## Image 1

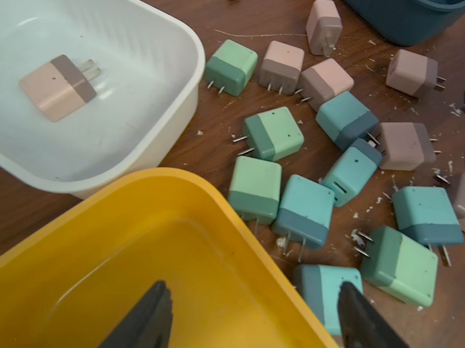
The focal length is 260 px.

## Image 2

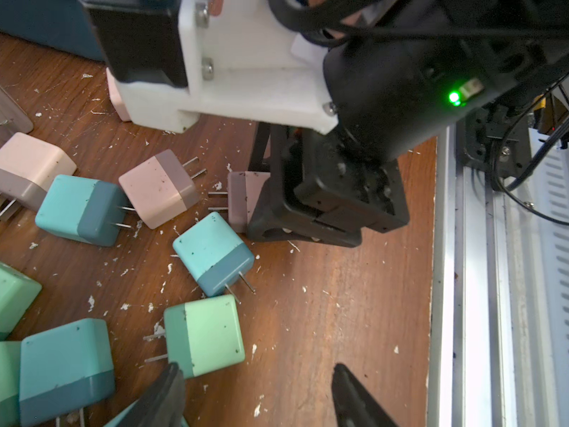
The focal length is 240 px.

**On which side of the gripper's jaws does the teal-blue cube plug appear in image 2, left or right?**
left

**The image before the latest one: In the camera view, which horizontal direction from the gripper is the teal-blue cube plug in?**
right

